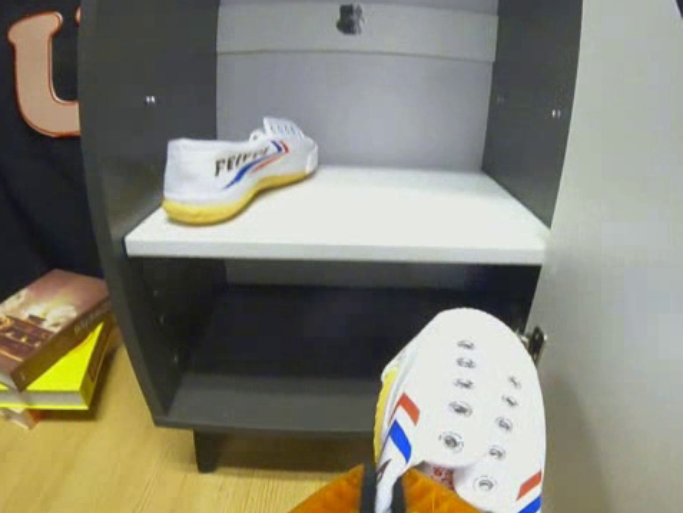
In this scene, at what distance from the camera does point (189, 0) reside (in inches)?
15.18

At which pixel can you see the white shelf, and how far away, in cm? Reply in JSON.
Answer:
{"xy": [373, 228], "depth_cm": 35.0}

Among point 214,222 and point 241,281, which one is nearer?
point 214,222

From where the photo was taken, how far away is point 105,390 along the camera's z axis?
556mm

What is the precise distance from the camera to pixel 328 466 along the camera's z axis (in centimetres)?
45.3

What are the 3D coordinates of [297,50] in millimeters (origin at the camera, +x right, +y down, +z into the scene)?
(-57, -278, 505)

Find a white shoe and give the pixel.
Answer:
(463, 422)

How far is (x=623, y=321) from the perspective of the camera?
235mm

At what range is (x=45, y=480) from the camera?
41.4 cm

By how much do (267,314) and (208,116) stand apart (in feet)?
0.90

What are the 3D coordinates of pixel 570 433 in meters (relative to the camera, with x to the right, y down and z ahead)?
(0.165, 0.148, 0.290)

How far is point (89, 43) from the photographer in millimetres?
241

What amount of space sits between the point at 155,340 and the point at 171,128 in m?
0.22

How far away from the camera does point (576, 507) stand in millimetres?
267

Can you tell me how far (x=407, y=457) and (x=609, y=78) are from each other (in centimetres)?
26.5

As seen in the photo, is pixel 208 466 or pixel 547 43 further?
pixel 208 466

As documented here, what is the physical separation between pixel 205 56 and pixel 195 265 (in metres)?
0.27

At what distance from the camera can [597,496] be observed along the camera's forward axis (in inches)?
9.48

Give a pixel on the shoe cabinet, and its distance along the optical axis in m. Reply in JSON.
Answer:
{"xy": [337, 85], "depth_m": 0.523}

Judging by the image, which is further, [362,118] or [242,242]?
[362,118]
